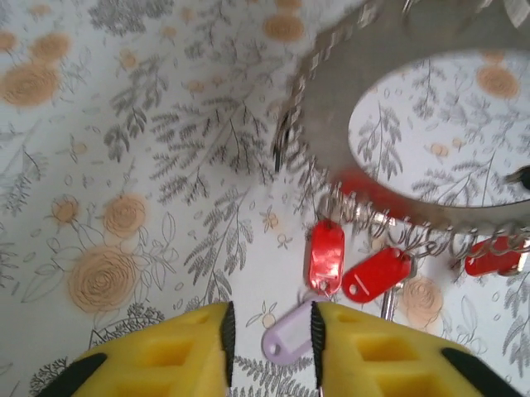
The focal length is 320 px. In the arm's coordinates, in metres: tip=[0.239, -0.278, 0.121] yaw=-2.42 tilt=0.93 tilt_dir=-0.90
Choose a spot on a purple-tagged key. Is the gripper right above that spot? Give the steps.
Purple-tagged key: pixel (286, 342)
Spot straight below the gripper: (263, 340)
Gap right in the image: about 0.013 m
Gap up in the image: about -0.002 m
Image right, in the arm's axes = (cos(yaw), sin(yaw)) = (cos(-2.42), sin(-2.42)) = (-0.751, -0.661)
Image up, in the arm's axes = (-sin(yaw), cos(yaw)) = (0.661, -0.751)
Move = gap right * image right + gap up * image up = 0.013 * (-0.751, -0.661) + (-0.002) * (0.661, -0.751) = (-0.011, -0.007) m
Goal = tip + move = (0.239, -0.278) + (-0.011, -0.007) = (0.228, -0.285) m
Length of the move = sqrt((-0.011)^2 + (-0.007)^2) = 0.013 m
Lined up (within 0.02 m)? 0.013 < 0.02, so yes
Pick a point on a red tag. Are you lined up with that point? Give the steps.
Red tag: pixel (376, 275)
Spot straight below the gripper: (263, 340)
Gap right in the image: about 0.071 m
Gap up in the image: about 0.037 m
Image right, in the arm's axes = (cos(yaw), sin(yaw)) = (cos(-2.42), sin(-2.42)) = (-0.751, -0.661)
Image up, in the arm's axes = (-sin(yaw), cos(yaw)) = (0.661, -0.751)
Move = gap right * image right + gap up * image up = 0.071 * (-0.751, -0.661) + 0.037 * (0.661, -0.751) = (-0.029, -0.075) m
Goal = tip + move = (0.239, -0.278) + (-0.029, -0.075) = (0.210, -0.353) m
Length of the move = sqrt((-0.029)^2 + (-0.075)^2) = 0.080 m
Lined up (within 0.02 m)? 0.080 >= 0.02, so no
